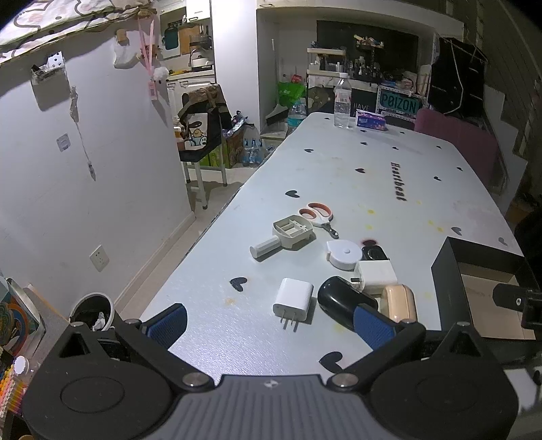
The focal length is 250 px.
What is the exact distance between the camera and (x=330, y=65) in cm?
167.7

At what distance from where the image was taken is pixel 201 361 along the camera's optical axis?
10.39 inches

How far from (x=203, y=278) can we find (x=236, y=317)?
0.281ft

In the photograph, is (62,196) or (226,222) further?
(62,196)

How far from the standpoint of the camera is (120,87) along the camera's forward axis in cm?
80.4

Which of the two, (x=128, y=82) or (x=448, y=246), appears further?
(x=128, y=82)

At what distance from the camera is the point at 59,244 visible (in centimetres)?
75.0

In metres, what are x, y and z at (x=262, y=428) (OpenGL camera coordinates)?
(-0.002, -0.038, -0.043)

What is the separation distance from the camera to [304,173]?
1.946ft

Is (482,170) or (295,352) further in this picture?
(482,170)

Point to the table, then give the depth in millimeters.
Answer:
[338, 176], 584 millimeters

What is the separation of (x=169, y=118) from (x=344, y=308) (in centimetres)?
136.4

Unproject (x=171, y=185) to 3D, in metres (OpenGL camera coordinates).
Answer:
(-0.591, 0.357, -1.373)

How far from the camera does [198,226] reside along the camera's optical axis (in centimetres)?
164.7

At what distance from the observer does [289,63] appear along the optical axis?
2.040m

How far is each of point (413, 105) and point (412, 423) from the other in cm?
220.6

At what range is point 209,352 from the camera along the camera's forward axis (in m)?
0.273

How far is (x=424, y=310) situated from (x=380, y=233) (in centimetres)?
17.3
